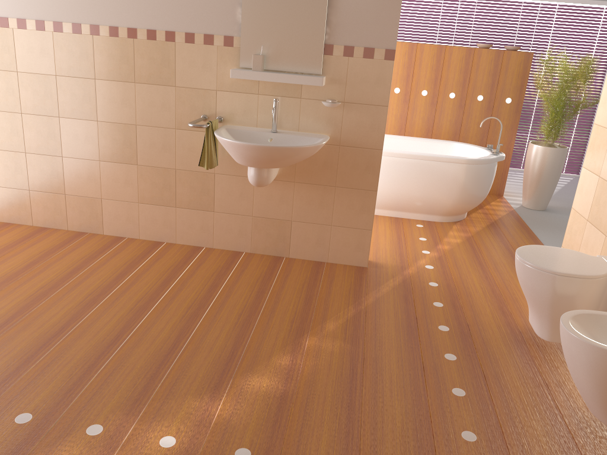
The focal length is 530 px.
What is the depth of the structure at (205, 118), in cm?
319.6
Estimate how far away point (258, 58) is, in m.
3.089
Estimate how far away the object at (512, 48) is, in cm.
526.3
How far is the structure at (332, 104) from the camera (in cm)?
318.1
